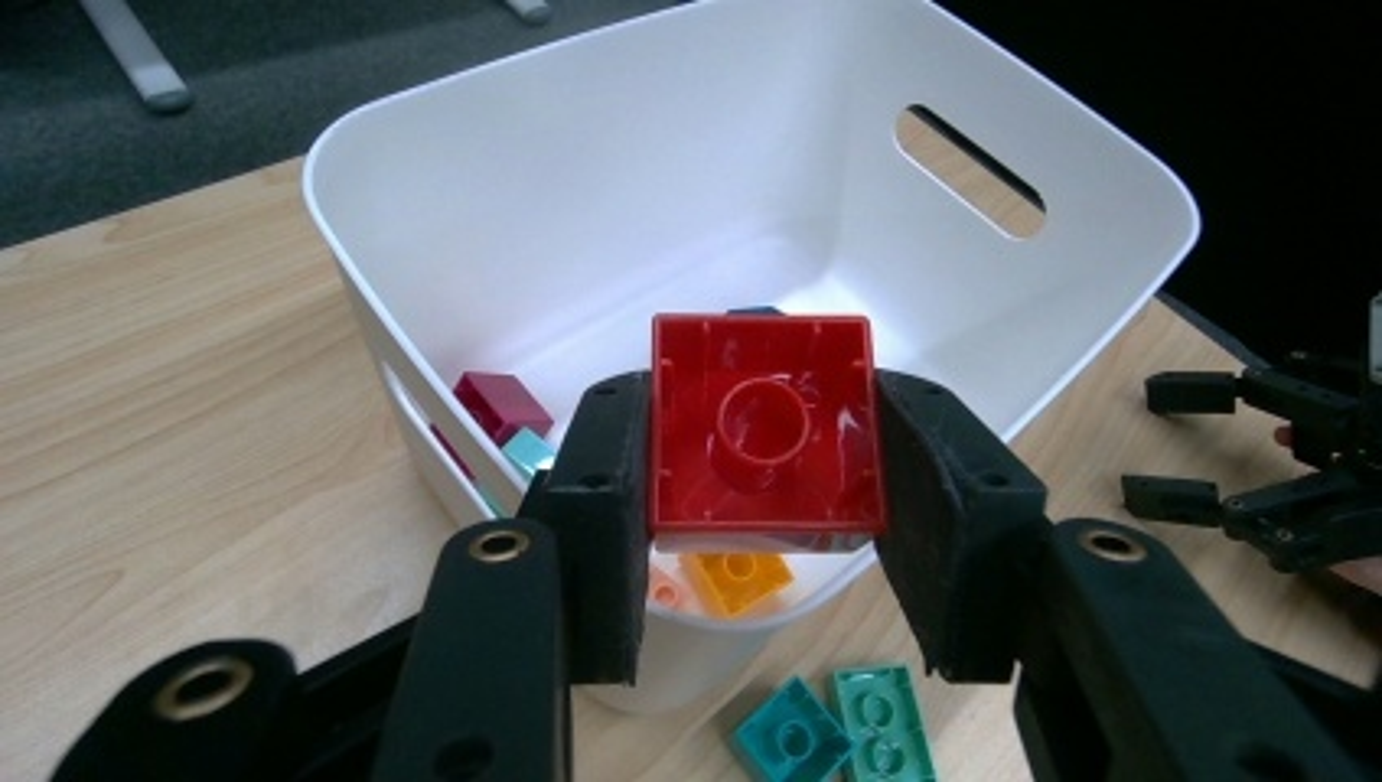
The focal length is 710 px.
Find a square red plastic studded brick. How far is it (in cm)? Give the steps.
Pixel: (764, 464)
Opposite edges: (767, 317), (767, 539)
Size in pixels = 539 - 317 = 222 px
Actual size: about 3.2 cm
Distance from the camera = focal length * actual size / size in pixels = 710 * 3.2 / 222 = 10.2 cm
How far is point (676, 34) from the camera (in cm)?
25.7
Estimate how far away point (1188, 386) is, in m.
0.373
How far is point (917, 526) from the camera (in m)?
0.084
